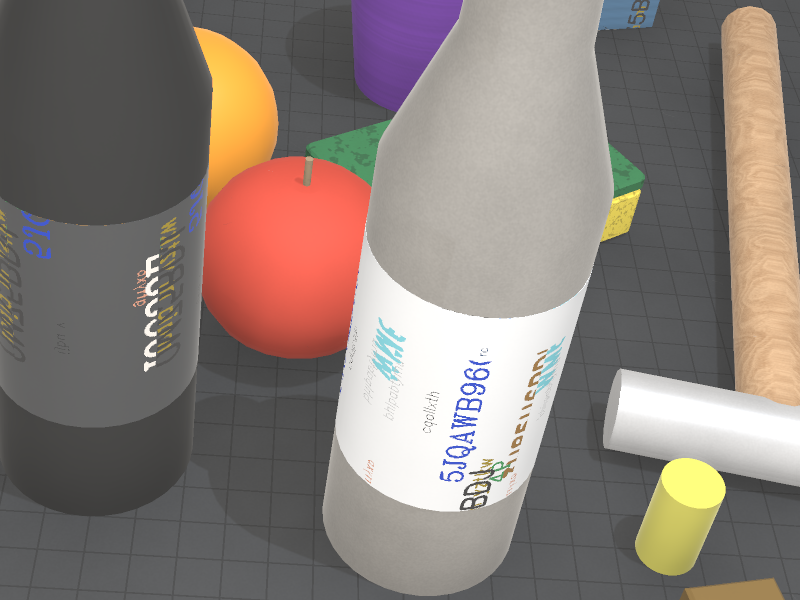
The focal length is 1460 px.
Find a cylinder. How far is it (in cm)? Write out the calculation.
Position in the image: (679, 516)
Opposite edges: (655, 570), (702, 462)
Span in pixels = sqrt((702 - 655)^2 + (570 - 462)^2) = 118 px
Real span ≈ 3.8 cm
Distance = focal length * real span / span in pixels = 1460 * 3.8 / 118 = 47.0 cm
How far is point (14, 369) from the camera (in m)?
0.407
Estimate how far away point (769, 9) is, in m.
0.721
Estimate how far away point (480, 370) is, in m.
0.371
